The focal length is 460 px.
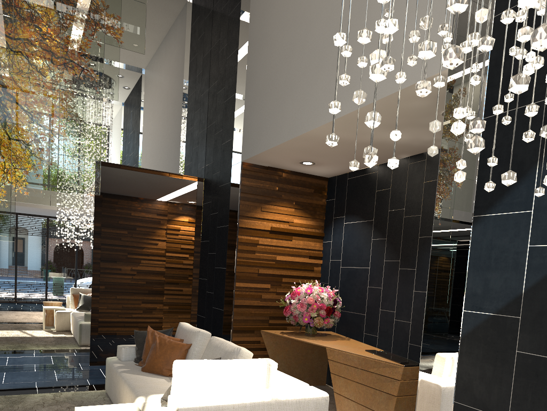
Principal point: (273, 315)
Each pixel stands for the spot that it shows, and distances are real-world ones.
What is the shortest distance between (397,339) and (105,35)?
15.6 feet

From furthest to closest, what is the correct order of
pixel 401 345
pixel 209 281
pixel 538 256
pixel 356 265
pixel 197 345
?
pixel 209 281, pixel 356 265, pixel 401 345, pixel 197 345, pixel 538 256

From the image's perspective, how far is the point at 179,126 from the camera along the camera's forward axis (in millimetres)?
6647

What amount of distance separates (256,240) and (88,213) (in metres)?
2.34

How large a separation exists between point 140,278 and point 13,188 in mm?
3827

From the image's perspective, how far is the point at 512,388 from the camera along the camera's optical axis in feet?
8.14

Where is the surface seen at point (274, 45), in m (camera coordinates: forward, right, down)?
(4.98, 0.01, -2.92)

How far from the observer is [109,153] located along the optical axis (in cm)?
625

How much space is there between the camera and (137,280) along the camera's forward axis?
9471mm

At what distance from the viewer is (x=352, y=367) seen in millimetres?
4425

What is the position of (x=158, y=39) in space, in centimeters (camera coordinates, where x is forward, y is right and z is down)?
(638, -159, -382)

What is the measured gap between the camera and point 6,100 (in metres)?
4.87

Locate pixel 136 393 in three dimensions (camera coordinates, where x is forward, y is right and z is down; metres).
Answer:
(3.75, -1.11, 0.62)

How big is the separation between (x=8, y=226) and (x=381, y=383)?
4244 mm

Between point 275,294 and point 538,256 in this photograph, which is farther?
point 275,294

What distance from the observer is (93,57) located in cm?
521

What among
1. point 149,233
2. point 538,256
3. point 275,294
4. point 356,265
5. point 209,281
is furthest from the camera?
point 149,233

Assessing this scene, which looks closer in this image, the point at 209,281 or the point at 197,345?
the point at 197,345

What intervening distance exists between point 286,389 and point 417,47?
248 centimetres

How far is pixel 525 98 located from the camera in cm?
244

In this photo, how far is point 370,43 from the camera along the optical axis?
3.56 meters

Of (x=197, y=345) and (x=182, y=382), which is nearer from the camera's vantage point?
(x=182, y=382)

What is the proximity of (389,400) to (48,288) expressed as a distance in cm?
462
